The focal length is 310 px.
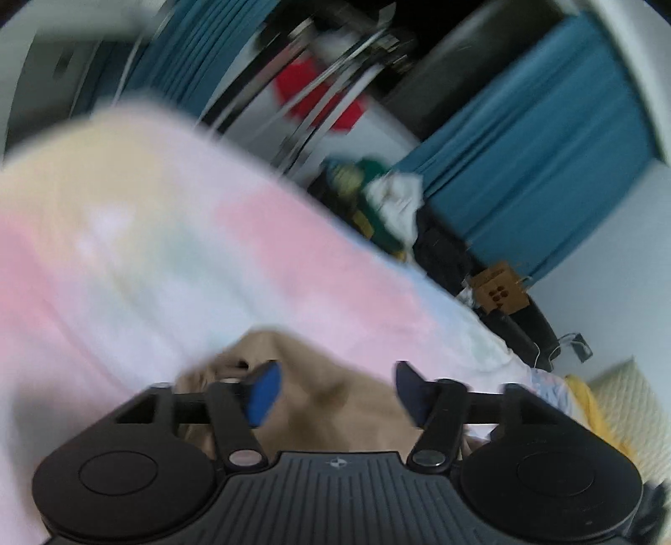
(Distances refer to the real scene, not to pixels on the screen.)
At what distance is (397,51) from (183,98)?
1119mm

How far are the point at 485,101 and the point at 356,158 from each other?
0.766 metres

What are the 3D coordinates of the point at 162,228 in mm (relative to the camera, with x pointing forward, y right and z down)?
(274, -178, -64)

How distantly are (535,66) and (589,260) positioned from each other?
1.339 metres

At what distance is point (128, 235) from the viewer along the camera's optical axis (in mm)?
238

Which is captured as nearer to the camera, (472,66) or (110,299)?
(110,299)

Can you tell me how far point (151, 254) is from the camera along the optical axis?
249mm

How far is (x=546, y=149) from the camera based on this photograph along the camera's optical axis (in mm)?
1420

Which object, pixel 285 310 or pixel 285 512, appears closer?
pixel 285 512

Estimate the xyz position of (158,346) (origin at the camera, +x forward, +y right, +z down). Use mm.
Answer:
(205, -136, 41)

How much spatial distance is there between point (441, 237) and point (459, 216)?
0.544 metres

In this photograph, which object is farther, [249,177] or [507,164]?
[507,164]

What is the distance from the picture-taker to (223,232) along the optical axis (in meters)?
0.343

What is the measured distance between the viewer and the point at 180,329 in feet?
0.751

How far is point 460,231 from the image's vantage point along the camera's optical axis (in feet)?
5.887

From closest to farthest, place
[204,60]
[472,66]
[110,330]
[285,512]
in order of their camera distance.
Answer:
[285,512]
[110,330]
[204,60]
[472,66]

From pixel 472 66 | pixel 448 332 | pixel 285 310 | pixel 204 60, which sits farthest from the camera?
pixel 472 66

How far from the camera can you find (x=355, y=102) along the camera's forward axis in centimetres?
109.1

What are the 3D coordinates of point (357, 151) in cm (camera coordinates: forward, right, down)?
(153.4, 9.9, -74.6)

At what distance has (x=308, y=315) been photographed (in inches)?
14.72

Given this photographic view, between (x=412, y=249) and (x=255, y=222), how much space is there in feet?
3.132

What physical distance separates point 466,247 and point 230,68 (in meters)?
1.483

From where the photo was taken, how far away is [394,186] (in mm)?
1234
